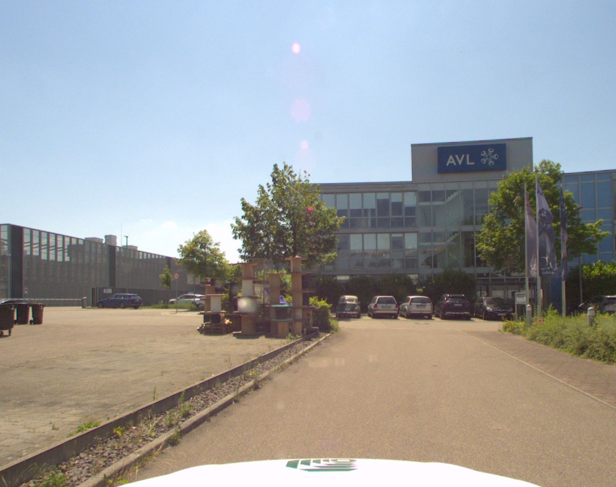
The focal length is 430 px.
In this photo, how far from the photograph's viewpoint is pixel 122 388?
6.41 meters

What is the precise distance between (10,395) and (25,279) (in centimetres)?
5157

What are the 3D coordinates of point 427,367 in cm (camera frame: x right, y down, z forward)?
(257, 262, 891)

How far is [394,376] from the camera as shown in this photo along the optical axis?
8.07 metres

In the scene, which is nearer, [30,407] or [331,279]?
[30,407]

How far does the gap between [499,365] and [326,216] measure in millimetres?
21660

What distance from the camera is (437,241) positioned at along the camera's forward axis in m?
39.7

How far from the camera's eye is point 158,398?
549cm

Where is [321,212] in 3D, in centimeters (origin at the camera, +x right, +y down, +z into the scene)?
(95, -191, 2827)

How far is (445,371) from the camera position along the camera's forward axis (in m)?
8.50

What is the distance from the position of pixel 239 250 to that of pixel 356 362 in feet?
66.3

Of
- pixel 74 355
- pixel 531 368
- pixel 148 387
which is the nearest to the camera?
pixel 148 387

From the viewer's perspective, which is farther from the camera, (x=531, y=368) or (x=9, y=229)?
(x=9, y=229)

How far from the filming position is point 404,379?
7.71 meters

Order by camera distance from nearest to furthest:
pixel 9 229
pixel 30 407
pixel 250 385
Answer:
pixel 30 407 < pixel 250 385 < pixel 9 229

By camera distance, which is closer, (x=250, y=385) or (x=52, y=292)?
(x=250, y=385)

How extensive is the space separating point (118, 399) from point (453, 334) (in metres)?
13.7

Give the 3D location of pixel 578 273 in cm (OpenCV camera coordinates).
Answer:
(2032, 226, 3184)

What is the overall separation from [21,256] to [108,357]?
48185 mm

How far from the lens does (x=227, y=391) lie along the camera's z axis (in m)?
6.63

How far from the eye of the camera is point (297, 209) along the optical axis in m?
27.9

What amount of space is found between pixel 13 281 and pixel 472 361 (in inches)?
2077

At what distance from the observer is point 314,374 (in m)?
8.47
